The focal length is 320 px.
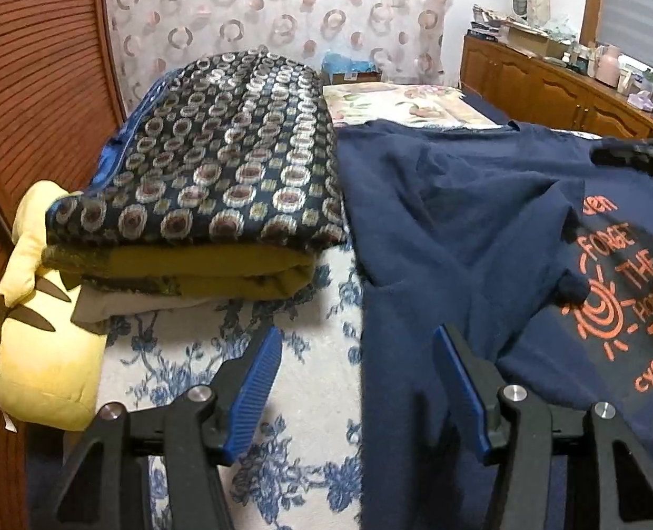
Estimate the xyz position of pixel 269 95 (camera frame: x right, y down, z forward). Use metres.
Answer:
(-0.051, -0.140, 0.241)

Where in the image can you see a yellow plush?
(41, 333)

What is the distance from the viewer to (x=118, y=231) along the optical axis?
126mm

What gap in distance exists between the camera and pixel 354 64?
169.4 cm

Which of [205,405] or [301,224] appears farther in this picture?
[301,224]

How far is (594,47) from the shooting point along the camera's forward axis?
106.2cm

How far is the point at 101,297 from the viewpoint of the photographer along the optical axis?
15.2 centimetres

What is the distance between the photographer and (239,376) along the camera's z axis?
87mm

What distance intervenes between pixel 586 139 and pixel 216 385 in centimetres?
52.5

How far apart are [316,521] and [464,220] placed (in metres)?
0.197

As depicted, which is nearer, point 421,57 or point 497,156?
point 497,156

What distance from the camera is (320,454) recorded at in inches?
4.70

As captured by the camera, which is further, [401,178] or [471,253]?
[401,178]

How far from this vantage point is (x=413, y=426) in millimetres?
120

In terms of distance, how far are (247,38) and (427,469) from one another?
6.720ft

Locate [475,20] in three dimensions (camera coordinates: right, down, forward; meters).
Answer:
(0.987, -1.696, 1.585)

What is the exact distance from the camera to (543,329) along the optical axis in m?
0.147

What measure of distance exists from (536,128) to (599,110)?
1254 mm
